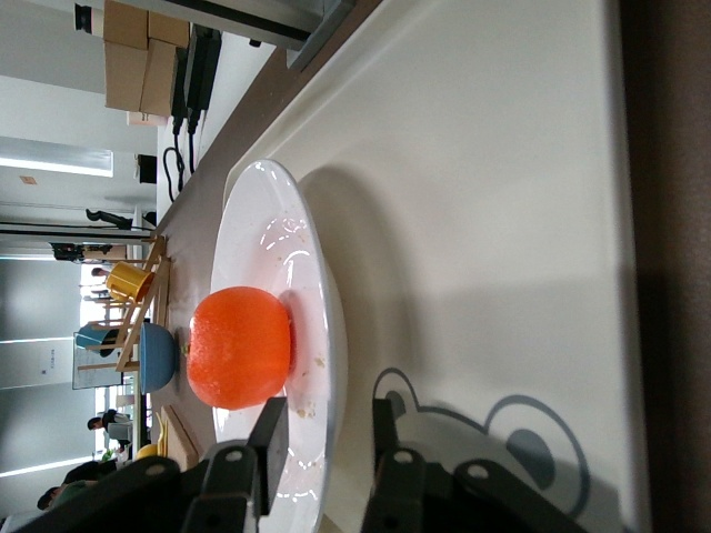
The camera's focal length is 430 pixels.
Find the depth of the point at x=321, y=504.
The point at x=321, y=504 has a depth from the camera of 6.1 inches.
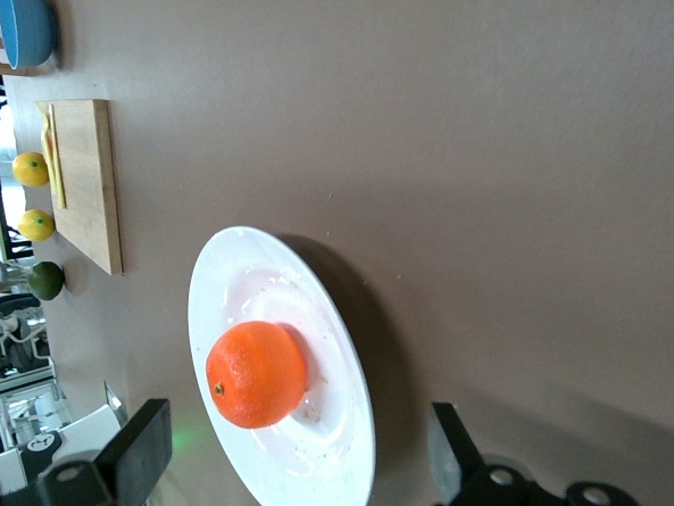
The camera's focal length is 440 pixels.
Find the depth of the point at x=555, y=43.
The point at x=555, y=43 has a depth from the camera of 6.8 inches.
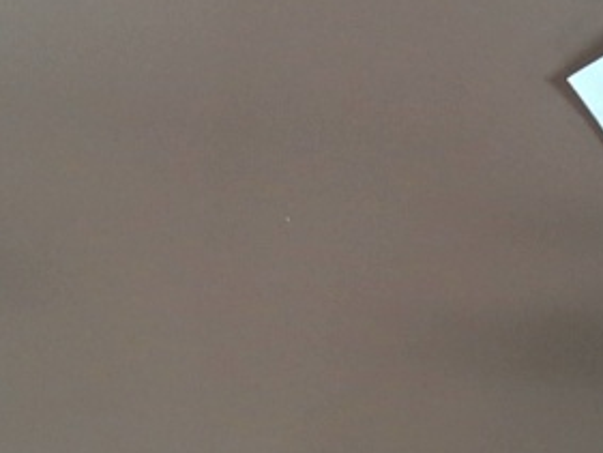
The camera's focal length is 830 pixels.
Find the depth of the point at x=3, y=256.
The point at x=3, y=256 has a depth from the camera of 23.4 inches.
